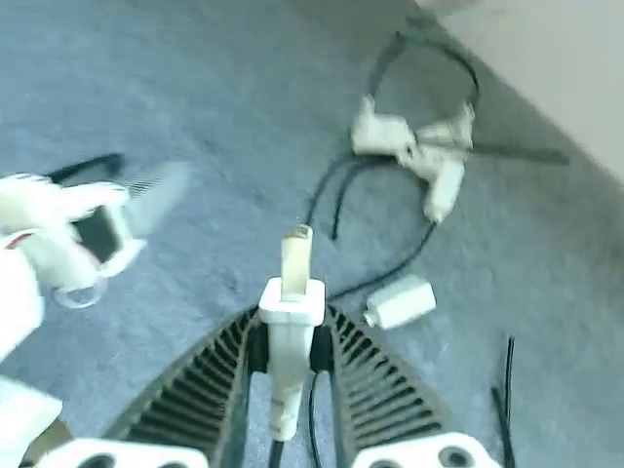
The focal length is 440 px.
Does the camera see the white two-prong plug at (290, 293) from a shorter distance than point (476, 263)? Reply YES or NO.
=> YES.
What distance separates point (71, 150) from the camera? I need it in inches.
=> 15.2
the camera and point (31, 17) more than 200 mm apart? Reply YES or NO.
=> YES.
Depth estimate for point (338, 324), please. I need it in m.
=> 0.120
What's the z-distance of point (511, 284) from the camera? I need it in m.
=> 0.388
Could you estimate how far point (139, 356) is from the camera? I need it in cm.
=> 32.8
